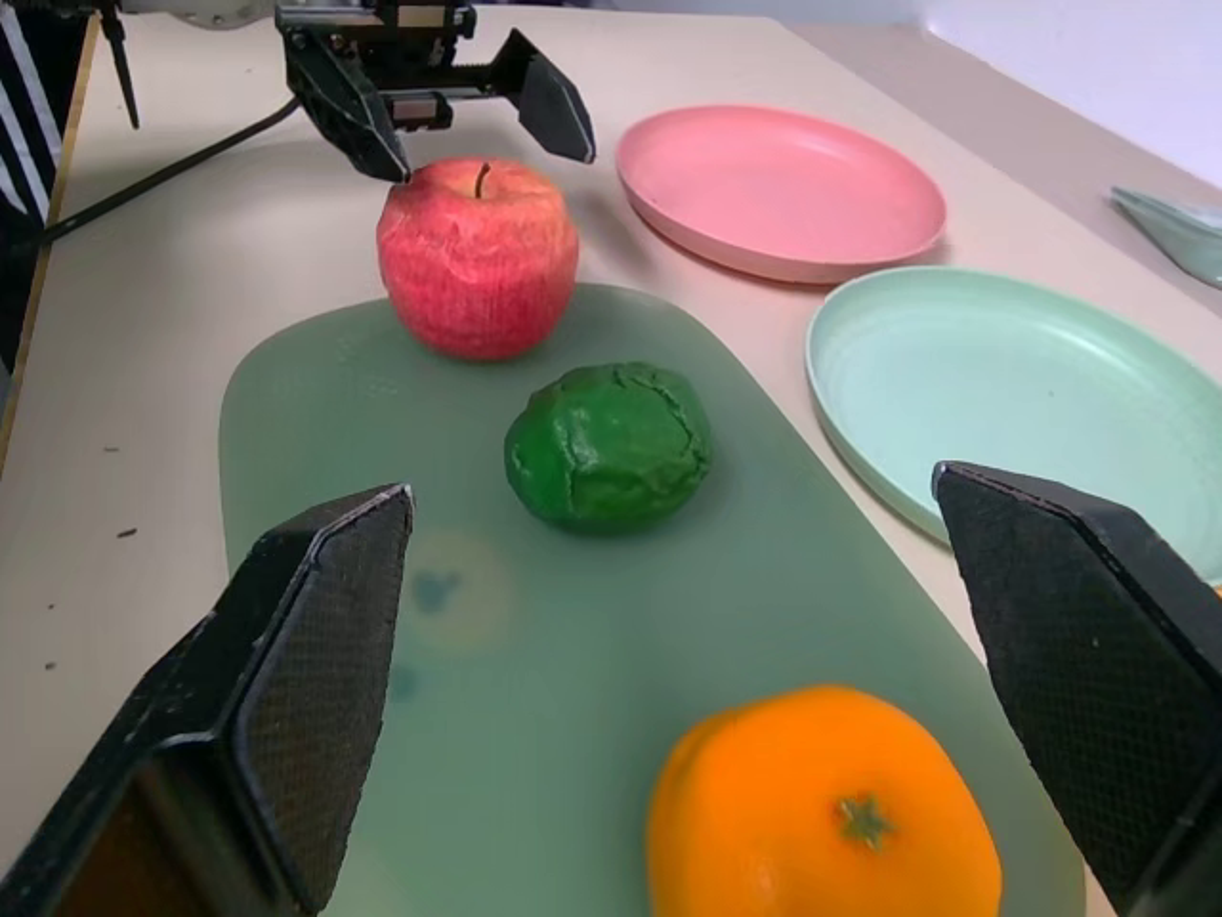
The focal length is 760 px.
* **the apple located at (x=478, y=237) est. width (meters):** 0.074
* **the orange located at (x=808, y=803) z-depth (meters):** 0.153
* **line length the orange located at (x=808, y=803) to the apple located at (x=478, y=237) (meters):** 0.205
